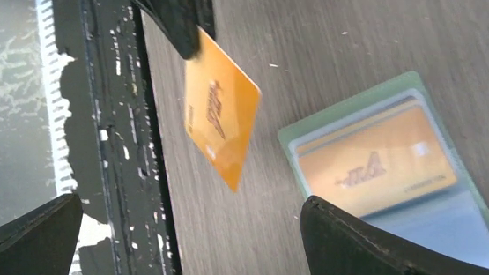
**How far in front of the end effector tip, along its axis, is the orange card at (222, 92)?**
5.0cm or so.

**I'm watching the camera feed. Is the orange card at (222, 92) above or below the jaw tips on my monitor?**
In the picture, the orange card at (222, 92) is above the jaw tips.

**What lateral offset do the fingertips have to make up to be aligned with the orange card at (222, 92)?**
Just about 1.5cm right.

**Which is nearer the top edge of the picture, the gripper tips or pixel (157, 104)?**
Pixel (157, 104) is closer to the top edge than the gripper tips.

